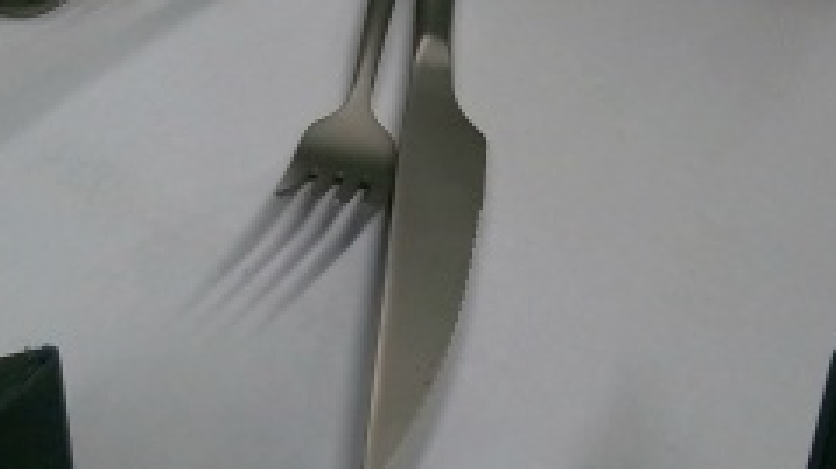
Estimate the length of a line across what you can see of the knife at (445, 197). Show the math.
Physical size ≈ 2.0 cm
Opposite edges: (395, 192), (482, 202)
Size in the image = sqrt((482 - 395)^2 + (202 - 192)^2) = 88 px
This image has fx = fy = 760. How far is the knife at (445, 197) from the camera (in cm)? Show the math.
Depth = focal length * physical size / size in the image = 760 * 2.0 / 88 = 17.3 cm
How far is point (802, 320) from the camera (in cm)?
16.7
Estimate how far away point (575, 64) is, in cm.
21.5
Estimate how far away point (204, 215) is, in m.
0.165
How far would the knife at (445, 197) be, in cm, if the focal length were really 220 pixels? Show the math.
Depth = focal length * physical size / size in the image = 220 * 2.0 / 88 = 5.0 cm
